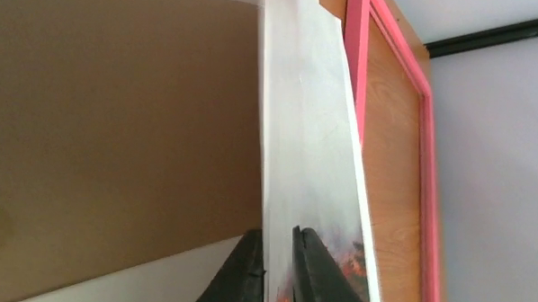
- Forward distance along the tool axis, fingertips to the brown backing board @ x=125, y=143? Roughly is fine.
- 8 cm
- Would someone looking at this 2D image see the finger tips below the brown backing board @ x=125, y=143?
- yes
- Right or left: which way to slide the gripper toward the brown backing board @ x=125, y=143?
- left
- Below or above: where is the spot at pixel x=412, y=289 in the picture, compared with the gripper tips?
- below
